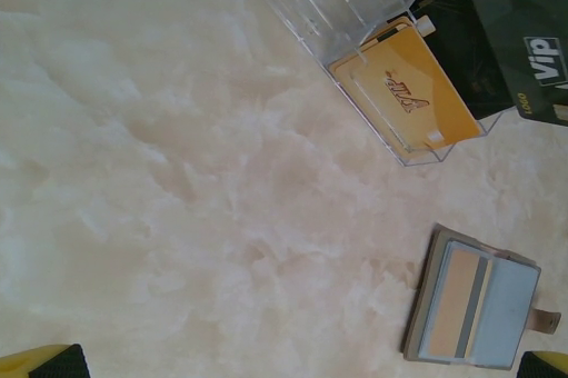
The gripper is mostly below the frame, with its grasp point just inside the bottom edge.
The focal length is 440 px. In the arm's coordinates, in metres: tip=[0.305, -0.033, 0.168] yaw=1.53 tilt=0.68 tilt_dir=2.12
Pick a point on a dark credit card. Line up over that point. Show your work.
Dark credit card: pixel (534, 40)
Spot straight below the gripper: (132, 251)
Offset right in the image ≈ 0.157 m
Offset up in the image ≈ 0.102 m
Image right, in the arm's axes = (cos(yaw), sin(yaw)) = (cos(1.53), sin(1.53)) = (0.041, 0.999)
Image up, in the arm's axes = (-sin(yaw), cos(yaw)) = (-0.999, 0.041)
Move = offset right * image right + offset up * image up = 0.157 * (0.041, 0.999) + 0.102 * (-0.999, 0.041) = (-0.095, 0.161) m
Goal = tip + move = (0.305, -0.033) + (-0.095, 0.161) = (0.210, 0.128) m
Distance to move = sqrt((-0.095)^2 + 0.161^2) = 0.187 m
Lined up before the move (within 0.02 m)? 0.187 >= 0.02, so no
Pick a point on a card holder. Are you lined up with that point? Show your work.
Card holder: pixel (472, 301)
Spot straight below the gripper: (132, 251)
Offset right in the image ≈ 0.265 m
Offset up in the image ≈ -0.068 m
Image right, in the arm's axes = (cos(yaw), sin(yaw)) = (cos(1.53), sin(1.53)) = (0.041, 0.999)
Image up, in the arm's axes = (-sin(yaw), cos(yaw)) = (-0.999, 0.041)
Move = offset right * image right + offset up * image up = 0.265 * (0.041, 0.999) + (-0.068) * (-0.999, 0.041) = (0.079, 0.262) m
Goal = tip + move = (0.305, -0.033) + (0.079, 0.262) = (0.384, 0.229) m
Distance to move = sqrt(0.079^2 + 0.262^2) = 0.274 m
Lined up (within 0.02 m)? 0.274 >= 0.02, so no
